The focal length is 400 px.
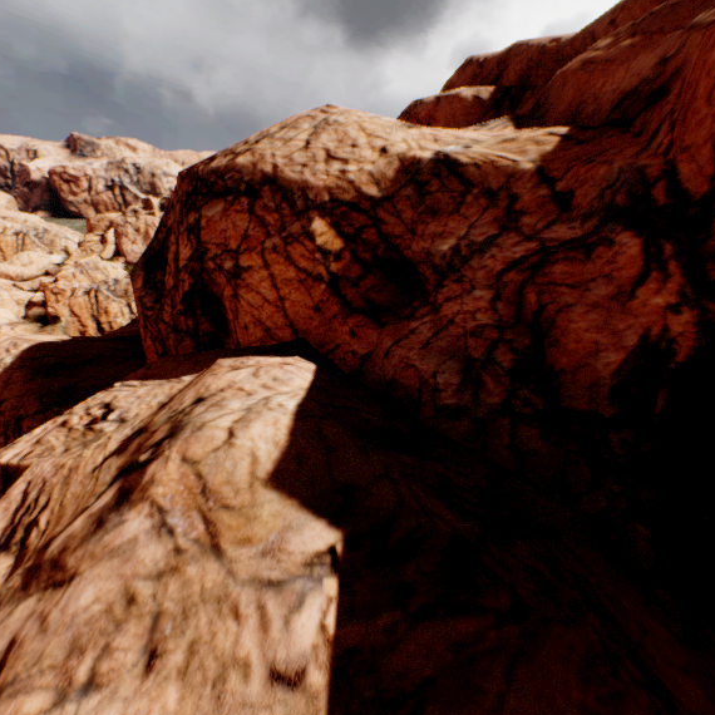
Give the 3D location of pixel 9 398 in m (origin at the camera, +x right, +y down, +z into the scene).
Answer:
(-12.82, 1.51, 14.48)

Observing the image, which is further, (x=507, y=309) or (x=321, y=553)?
(x=507, y=309)

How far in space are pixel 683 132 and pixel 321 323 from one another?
7.40 meters

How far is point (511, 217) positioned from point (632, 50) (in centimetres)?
682

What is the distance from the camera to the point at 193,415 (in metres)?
6.71

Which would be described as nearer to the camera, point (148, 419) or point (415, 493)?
point (415, 493)

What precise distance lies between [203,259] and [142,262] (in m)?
5.93

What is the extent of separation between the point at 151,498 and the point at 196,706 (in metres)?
2.60

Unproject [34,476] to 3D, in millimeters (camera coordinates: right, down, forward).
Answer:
(-5884, 2160, 7130)

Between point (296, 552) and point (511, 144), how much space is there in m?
9.81

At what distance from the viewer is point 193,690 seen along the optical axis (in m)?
3.69

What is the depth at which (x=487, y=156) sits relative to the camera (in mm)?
9209

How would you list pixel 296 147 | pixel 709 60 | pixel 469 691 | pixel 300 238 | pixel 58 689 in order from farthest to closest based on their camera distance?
pixel 296 147
pixel 300 238
pixel 709 60
pixel 58 689
pixel 469 691

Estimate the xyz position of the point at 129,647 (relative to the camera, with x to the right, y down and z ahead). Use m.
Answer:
(-2.36, 3.01, 4.03)

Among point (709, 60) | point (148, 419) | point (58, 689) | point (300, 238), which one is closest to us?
point (58, 689)

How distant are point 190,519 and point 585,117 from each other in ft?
41.7

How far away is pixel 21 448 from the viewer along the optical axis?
822 cm

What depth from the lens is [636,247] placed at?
671cm

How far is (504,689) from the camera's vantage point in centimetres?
358

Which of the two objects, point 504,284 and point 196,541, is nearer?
point 196,541

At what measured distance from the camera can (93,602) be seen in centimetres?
442

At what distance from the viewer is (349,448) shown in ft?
18.5

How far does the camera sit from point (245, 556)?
4639 millimetres
